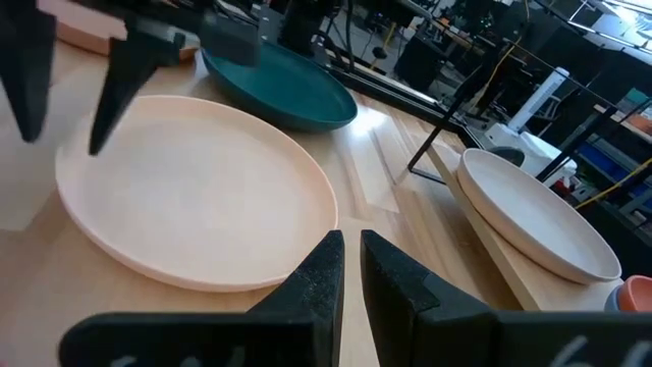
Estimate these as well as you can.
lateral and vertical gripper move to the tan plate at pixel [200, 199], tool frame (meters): left: 0.098, down: 0.036
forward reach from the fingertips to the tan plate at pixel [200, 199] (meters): 0.120
